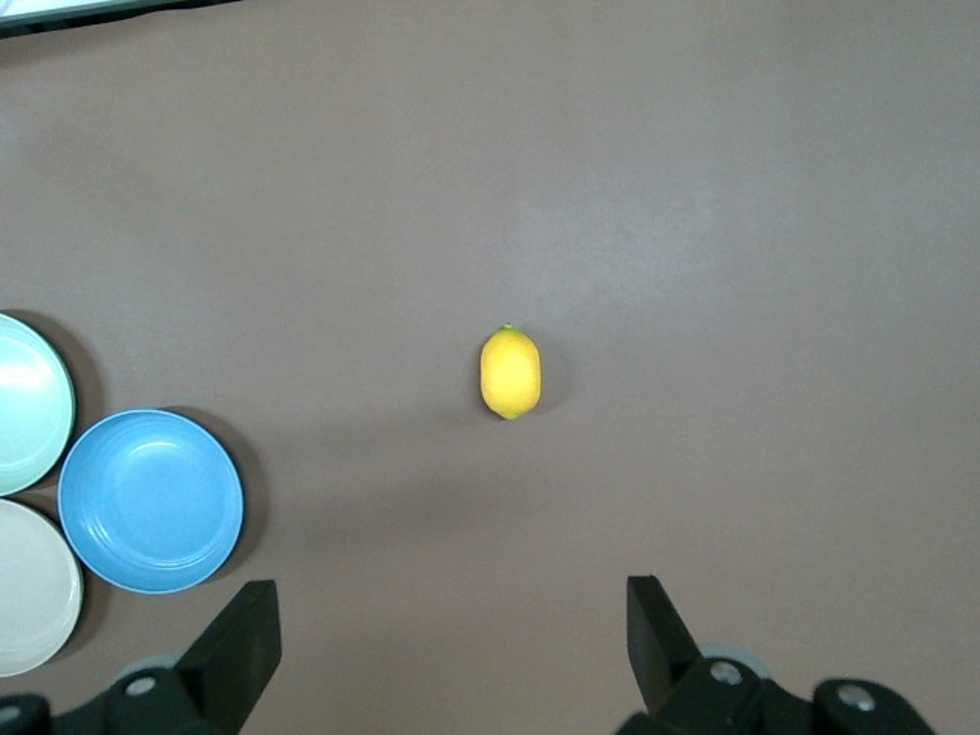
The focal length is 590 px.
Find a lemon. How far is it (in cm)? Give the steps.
Location: (509, 359)
Edge pixels: (510, 325), (510, 418)
Apparent size = 418 - 325 = 93 px
Actual size ≈ 9.1 cm
Distance = focal length · actual size / apparent size = 590 · 9.1 / 93 = 57.7 cm
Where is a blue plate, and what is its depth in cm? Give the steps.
Location: (150, 506)
Edge pixels: (58, 501), (242, 501)
Apparent size = 242 - 58 = 184 px
Actual size ≈ 18.9 cm
Distance = focal length · actual size / apparent size = 590 · 18.9 / 184 = 60.6 cm
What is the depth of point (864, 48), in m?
0.58
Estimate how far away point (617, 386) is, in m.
0.61
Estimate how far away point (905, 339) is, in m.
0.60
